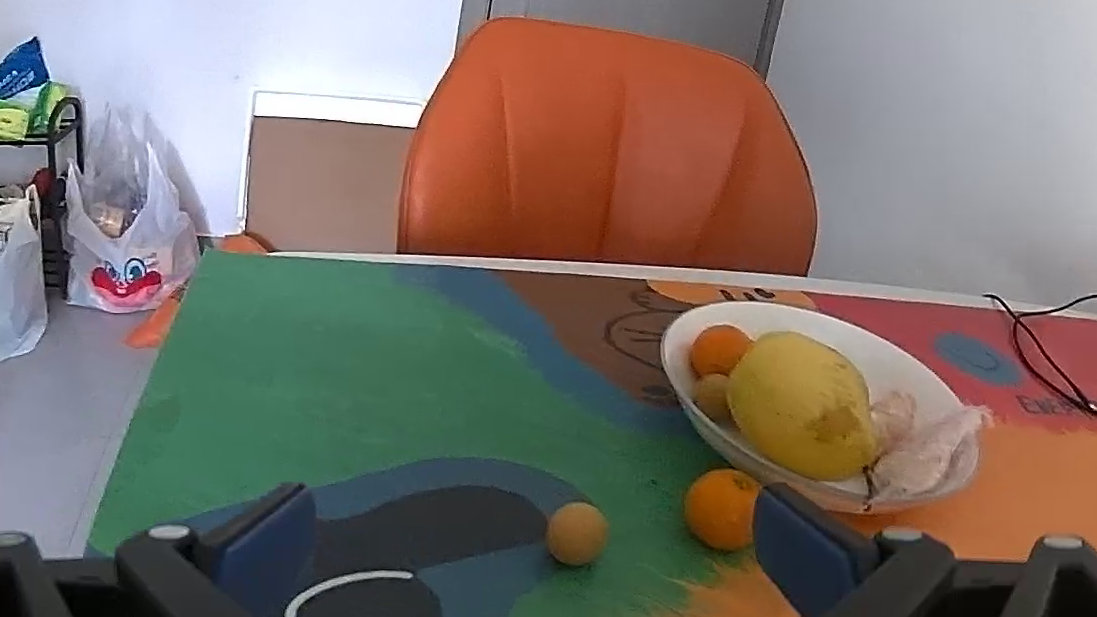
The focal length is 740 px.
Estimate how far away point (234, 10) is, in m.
1.644
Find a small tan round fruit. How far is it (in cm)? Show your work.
Pixel: (576, 533)
Edge pixels: (577, 501), (577, 567)
Span in pixels = 567 - 501 = 66 px
True span ~ 2.9 cm
Distance from the camera = focal length * true span / span in pixels = 740 * 2.9 / 66 = 32.5 cm
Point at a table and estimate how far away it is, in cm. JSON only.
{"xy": [368, 370], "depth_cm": 41.9}
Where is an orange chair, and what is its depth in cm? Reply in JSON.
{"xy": [606, 148], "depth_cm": 83.9}
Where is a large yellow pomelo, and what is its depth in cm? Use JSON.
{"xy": [798, 414], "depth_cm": 31.9}
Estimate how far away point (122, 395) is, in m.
1.420
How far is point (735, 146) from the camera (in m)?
0.835
